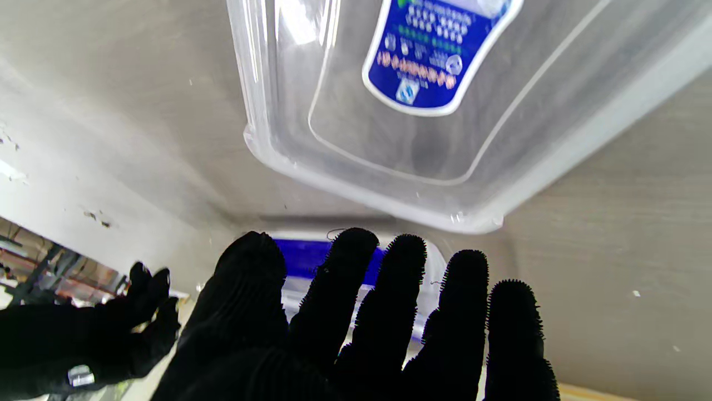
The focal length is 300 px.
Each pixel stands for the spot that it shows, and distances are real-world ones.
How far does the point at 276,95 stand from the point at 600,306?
0.920ft

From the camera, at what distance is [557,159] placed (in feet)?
0.432

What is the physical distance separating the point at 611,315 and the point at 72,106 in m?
0.441

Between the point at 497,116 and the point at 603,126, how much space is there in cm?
3.8

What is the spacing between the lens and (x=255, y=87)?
0.483ft

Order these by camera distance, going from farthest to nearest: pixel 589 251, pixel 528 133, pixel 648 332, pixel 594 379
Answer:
pixel 594 379 → pixel 648 332 → pixel 589 251 → pixel 528 133

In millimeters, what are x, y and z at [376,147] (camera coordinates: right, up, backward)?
(15, 34, -159)

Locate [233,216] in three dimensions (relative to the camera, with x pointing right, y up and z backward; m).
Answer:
(-0.115, -0.004, -0.307)

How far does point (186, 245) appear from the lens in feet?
1.547

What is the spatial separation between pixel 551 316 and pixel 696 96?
24.4cm

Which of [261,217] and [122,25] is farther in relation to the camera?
[261,217]

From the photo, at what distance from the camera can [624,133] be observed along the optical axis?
113 millimetres

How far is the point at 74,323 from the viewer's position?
267mm

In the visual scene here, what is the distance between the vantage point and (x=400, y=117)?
0.449 ft

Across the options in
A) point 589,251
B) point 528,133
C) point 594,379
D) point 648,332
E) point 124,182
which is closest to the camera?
point 528,133

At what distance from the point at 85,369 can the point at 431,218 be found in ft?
0.997

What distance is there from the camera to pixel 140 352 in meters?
0.260

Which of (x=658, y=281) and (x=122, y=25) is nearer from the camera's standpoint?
(x=122, y=25)

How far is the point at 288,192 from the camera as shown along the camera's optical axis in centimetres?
22.9

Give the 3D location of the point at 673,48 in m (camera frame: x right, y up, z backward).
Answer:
(0.095, 0.048, -0.086)

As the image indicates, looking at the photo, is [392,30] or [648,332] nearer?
[392,30]

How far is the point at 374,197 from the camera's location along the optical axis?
199mm

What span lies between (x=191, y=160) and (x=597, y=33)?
0.239 meters
